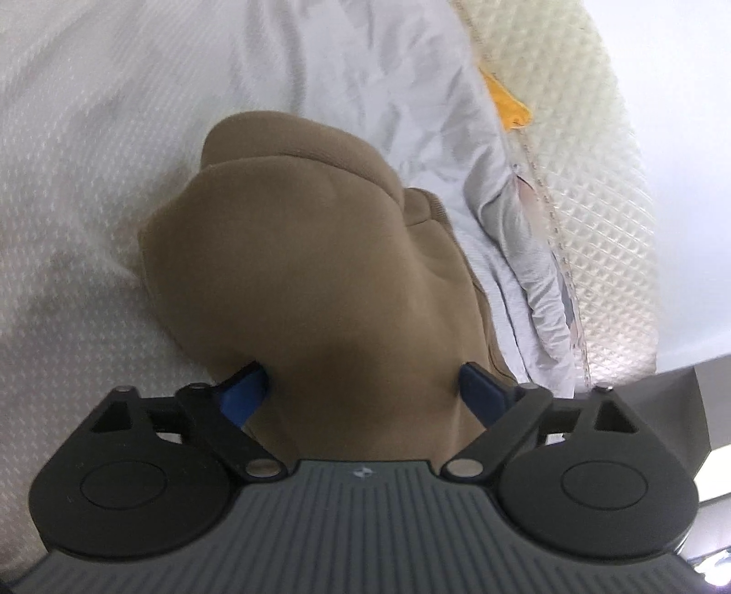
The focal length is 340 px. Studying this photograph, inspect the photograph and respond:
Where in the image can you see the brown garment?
[311,256]

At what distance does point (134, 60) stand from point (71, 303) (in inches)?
6.77

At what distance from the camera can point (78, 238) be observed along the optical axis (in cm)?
12.8

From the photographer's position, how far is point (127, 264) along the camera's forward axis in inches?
6.18

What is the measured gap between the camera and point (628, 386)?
1.260 meters

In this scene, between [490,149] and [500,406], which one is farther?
[490,149]

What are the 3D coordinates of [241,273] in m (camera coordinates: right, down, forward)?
(-0.045, -0.006, 0.117)

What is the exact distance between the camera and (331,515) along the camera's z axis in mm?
49

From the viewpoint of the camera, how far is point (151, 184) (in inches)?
6.81

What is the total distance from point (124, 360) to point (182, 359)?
3.6cm

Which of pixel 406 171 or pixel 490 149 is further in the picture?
pixel 490 149

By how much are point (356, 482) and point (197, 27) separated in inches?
13.07

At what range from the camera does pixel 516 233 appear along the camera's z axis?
0.667m

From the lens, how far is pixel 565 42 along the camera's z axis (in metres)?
0.652

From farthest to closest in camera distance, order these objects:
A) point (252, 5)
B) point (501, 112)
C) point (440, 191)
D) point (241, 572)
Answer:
point (501, 112) → point (440, 191) → point (252, 5) → point (241, 572)

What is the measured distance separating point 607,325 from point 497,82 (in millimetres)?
980

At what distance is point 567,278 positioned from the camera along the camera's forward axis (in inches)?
41.52

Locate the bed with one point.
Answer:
(82, 137)

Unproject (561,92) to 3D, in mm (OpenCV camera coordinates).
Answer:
(553, -564, 744)
